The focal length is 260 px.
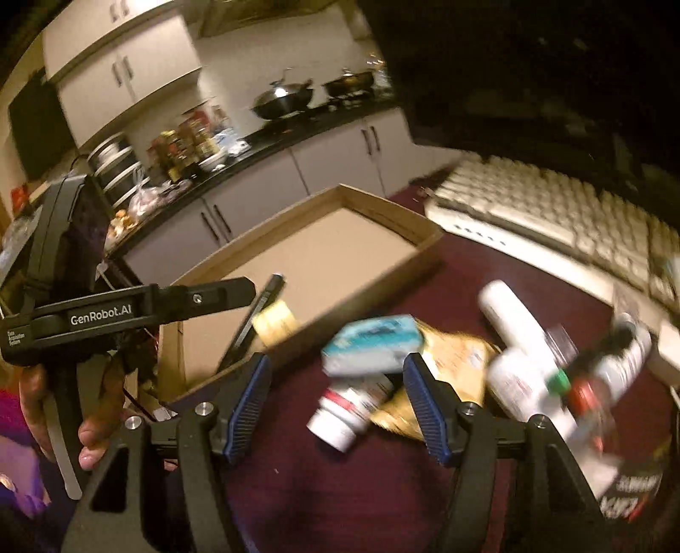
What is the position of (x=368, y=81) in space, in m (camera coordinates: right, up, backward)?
(0.164, 1.092, -1.064)

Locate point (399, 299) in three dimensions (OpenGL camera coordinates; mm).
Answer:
(58, -10, -240)

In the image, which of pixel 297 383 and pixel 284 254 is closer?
pixel 297 383

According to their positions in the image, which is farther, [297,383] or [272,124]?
[272,124]

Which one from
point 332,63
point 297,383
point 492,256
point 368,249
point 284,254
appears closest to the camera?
point 297,383

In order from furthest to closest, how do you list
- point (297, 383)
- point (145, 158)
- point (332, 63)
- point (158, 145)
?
1. point (332, 63)
2. point (145, 158)
3. point (158, 145)
4. point (297, 383)

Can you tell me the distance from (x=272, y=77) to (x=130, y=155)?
0.845 meters

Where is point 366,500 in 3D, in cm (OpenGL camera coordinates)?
(1.9, -13.6, -12.8)

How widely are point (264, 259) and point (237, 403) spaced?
0.295m

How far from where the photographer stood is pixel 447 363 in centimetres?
14.7

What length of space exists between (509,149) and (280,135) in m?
0.957

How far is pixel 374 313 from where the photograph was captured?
0.233 m

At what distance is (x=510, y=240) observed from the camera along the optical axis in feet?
0.780

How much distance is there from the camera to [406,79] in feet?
0.978

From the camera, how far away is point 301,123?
1016 millimetres

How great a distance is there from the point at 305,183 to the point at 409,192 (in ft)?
2.414

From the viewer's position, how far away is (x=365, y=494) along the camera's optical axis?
5.18 inches

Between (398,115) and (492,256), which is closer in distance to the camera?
(492,256)

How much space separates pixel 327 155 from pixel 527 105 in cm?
91.6

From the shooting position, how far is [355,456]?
15.4 cm

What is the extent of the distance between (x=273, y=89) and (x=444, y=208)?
109.3 centimetres

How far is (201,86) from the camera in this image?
895mm

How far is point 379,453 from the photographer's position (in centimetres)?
15.1
